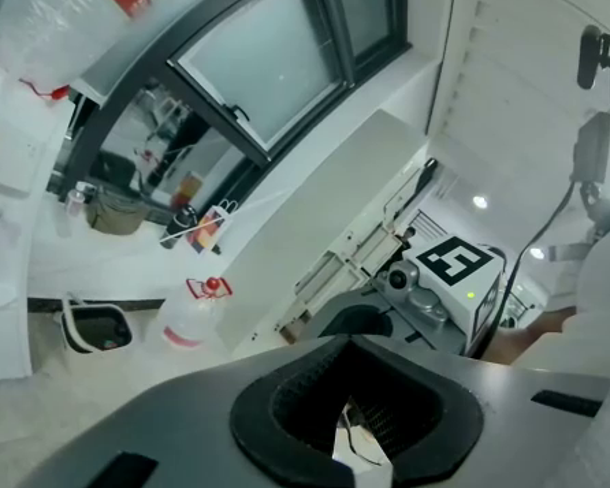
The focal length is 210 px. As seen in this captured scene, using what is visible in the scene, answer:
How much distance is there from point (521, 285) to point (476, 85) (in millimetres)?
4920

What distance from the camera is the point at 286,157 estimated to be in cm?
128.1

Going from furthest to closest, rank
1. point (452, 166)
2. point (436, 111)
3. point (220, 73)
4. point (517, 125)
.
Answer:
point (452, 166) > point (436, 111) > point (517, 125) > point (220, 73)

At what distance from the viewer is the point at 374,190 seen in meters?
1.058

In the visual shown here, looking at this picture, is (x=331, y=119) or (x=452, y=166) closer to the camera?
(x=331, y=119)

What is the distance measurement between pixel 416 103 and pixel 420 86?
0.492ft

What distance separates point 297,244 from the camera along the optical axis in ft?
3.943

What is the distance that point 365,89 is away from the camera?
3.672 feet

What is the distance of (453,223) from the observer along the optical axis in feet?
13.909

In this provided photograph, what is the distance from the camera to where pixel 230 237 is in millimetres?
1384

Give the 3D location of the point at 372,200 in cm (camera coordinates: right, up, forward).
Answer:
(36.4, 23.9, 105.9)

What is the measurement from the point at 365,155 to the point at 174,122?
1069mm

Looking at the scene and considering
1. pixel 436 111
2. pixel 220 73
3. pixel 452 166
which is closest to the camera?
pixel 220 73

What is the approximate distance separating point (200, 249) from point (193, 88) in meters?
0.863

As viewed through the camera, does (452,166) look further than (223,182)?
Yes

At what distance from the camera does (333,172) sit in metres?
1.156

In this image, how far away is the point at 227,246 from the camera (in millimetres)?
1387

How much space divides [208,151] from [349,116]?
35.95 inches

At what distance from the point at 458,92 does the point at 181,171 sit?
88.31 inches

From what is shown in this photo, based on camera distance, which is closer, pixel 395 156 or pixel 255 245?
pixel 395 156

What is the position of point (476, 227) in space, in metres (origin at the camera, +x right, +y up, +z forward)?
(4.134, 0.370, 3.953)

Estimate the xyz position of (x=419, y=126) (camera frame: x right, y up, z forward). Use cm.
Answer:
(104.8, 112.3, 158.3)

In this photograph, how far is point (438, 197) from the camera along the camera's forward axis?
4.421 m
